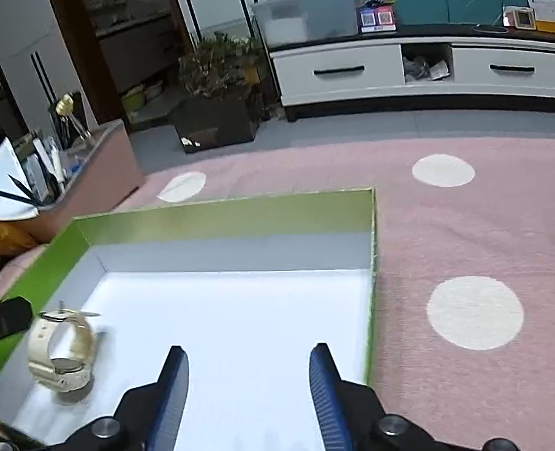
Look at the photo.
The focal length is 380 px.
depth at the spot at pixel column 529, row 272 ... 24.5 cm
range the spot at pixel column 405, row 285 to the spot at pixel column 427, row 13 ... 189.1 cm
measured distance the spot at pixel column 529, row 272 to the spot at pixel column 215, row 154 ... 162.4 cm
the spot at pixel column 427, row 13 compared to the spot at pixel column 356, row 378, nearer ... the spot at pixel column 356, row 378
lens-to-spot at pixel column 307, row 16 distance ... 152.8 cm
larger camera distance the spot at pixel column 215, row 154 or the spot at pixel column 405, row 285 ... the spot at pixel column 215, row 154
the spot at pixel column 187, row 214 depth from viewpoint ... 29.1 cm
